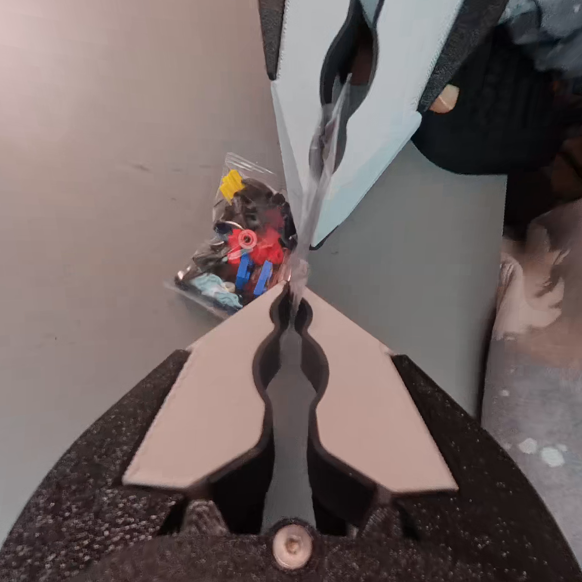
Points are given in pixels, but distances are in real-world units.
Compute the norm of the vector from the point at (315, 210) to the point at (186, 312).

I'd say 70 mm.

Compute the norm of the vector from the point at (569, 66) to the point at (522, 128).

I'd say 57 mm.

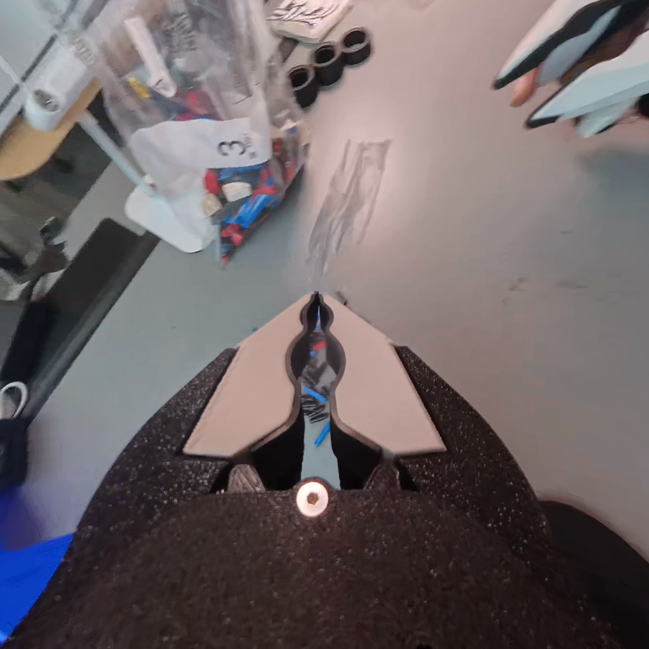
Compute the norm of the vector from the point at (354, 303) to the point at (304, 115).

I'd say 264 mm.

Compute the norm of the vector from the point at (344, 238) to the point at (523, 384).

I'd say 211 mm.

